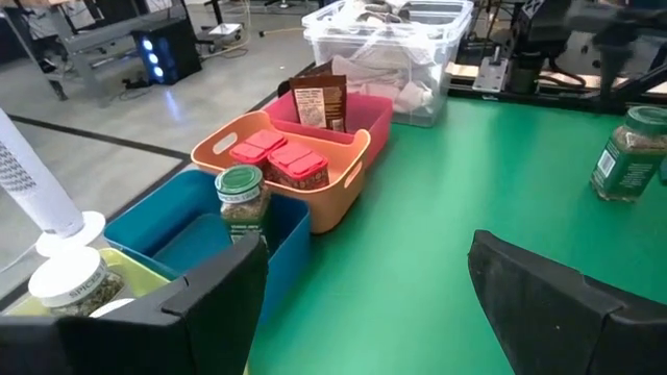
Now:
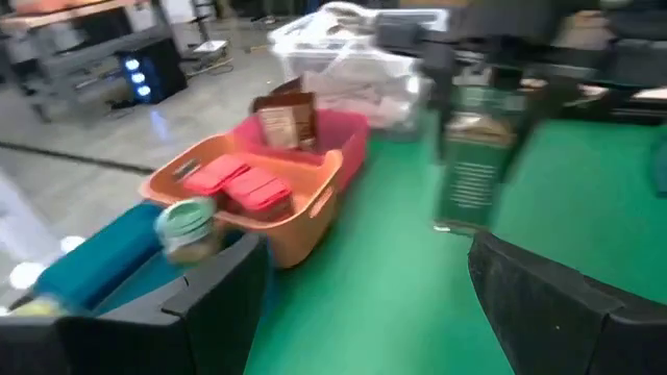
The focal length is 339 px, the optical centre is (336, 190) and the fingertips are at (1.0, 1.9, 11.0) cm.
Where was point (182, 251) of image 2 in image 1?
[234, 209]
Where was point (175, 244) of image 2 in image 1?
[227, 203]
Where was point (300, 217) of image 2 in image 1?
[335, 186]
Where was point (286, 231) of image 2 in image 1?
[322, 199]
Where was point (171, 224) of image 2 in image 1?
[226, 184]
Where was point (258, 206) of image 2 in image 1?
[300, 175]
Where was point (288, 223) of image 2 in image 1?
[325, 190]
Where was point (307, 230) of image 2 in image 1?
[340, 200]
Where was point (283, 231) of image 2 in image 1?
[320, 198]
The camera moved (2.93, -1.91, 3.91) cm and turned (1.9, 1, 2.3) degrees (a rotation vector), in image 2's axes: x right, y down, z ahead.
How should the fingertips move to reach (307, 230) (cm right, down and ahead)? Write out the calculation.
In image 1: (340, 200)
Lens distortion: small
Without the rotation = (340, 200) rotated by (-1.9, -1, -2.3) degrees = (335, 211)
Parallax in x = 335 - 307 = 28 px
Pixels from centre = 335 - 336 = -1 px
Depth = (focal length · move right - pixels from centre · move ahead) / parallax = (339 · 2.93 - (-1) · 3.91) / 28 = (993.27 - (-3.91)) / 28 = 997.18 / 28 = 35.6 cm
Right of the camera = (x - centre x) · depth / focal length = (307 - 336) · 35.6 / 339 = -3.0 cm
Down from the camera = (y - centre y) · depth / focal length = (230 - 190) · 35.6 / 339 = 4.2 cm
From the fingertips = (right, down, depth) - fingertips = (-3.0, 4.2, 35.6) - (1.0, 1.9, 11.0) = (-4.0, 2.3, 24.6) cm
Between the fingers? no
